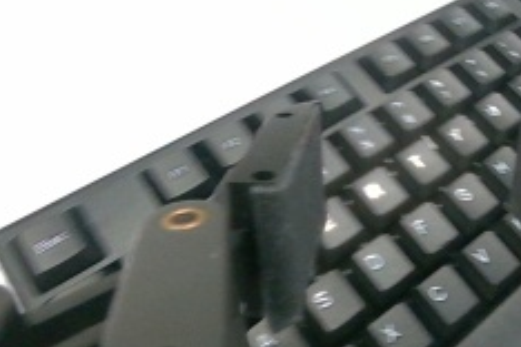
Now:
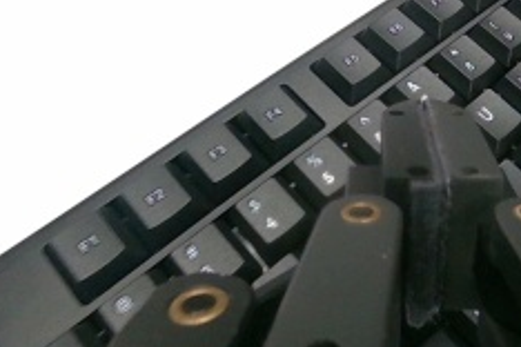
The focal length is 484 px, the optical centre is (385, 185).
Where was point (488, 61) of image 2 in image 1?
[498, 71]
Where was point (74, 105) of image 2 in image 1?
[157, 73]
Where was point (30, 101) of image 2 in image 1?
[121, 66]
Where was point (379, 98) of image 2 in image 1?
[411, 91]
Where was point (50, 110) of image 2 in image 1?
[137, 74]
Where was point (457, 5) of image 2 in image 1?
[475, 26]
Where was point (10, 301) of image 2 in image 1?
[115, 208]
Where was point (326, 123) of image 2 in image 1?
[367, 104]
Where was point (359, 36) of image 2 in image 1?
[399, 41]
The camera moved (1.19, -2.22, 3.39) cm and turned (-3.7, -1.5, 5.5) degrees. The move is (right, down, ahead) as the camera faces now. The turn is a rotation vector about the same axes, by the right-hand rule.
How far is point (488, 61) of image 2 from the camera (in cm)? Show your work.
In image 1: (498, 71)
Lens distortion: small
With the camera's turn undone = (498, 71) rotated by (3.7, 1.5, -5.5) degrees = (500, 25)
Disparity in y = 25 - 61 = -36 px
Pixels from centre = 25 - 185 = -160 px
Depth = (focal length * move down - pixels from centre * move ahead) / disparity = (484 * (-2.22) - (-160) * 3.39) / (-36) = (-1074.48 - (-542.4)) / (-36) = -532.08 / (-36) = 14.8 cm
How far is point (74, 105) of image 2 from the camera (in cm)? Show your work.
In image 1: (157, 73)
Lens distortion: small
With the camera's turn undone = (157, 73) rotated by (3.7, 1.5, -5.5) degrees = (158, 63)
Disparity in x = 158 - 74 = 84 px
Pixels from centre = 158 - 385 = -227 px
Depth = (focal length * move right - pixels from centre * move ahead) / disparity = (484 * 1.19 - (-227) * 3.39) / 84 = (575.96 - (-769.53)) / 84 = 1345.49 / 84 = 16.0 cm
